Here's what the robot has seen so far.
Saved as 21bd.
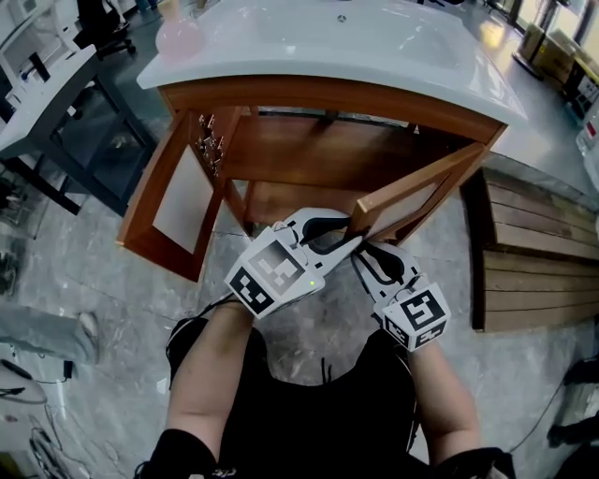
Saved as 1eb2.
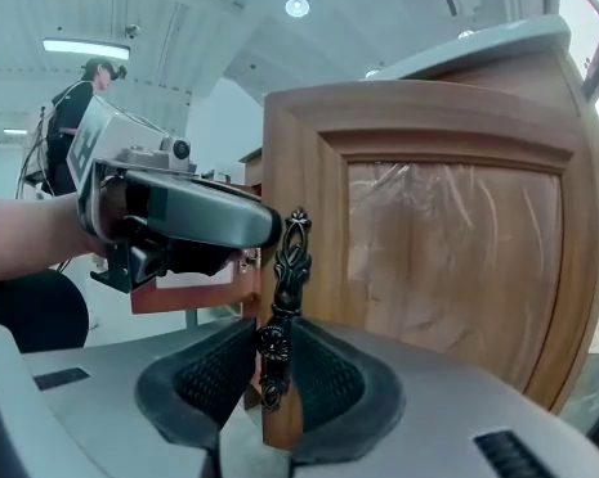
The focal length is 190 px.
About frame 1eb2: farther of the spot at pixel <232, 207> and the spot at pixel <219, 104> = The spot at pixel <219, 104>.
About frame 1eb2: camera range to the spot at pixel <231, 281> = 0.4 m.
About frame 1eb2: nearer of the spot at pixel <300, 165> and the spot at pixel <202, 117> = The spot at pixel <300, 165>.
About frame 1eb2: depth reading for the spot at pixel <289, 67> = 5.0 m.
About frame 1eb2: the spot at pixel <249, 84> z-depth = 5.5 m.
